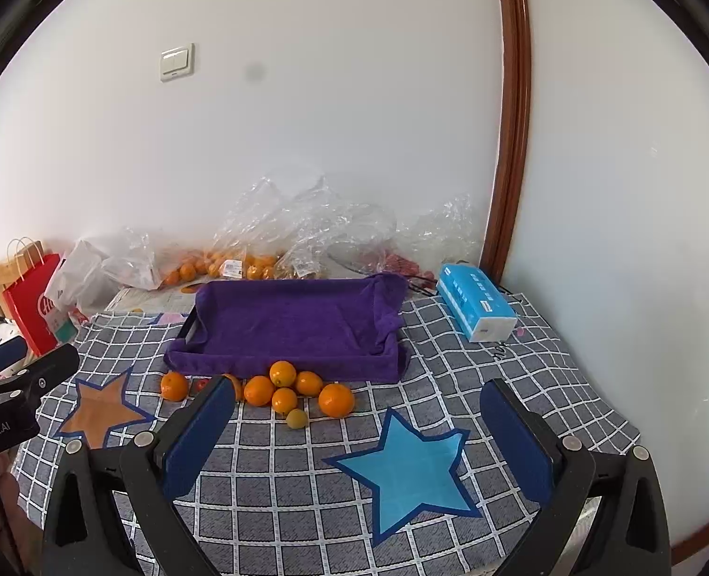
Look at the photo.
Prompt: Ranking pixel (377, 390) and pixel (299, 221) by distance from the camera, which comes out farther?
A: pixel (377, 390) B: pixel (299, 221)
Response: B: pixel (299, 221)

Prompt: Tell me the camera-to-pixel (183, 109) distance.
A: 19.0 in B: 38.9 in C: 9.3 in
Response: A: 19.0 in

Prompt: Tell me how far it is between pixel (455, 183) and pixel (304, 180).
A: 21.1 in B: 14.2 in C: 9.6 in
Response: B: 14.2 in

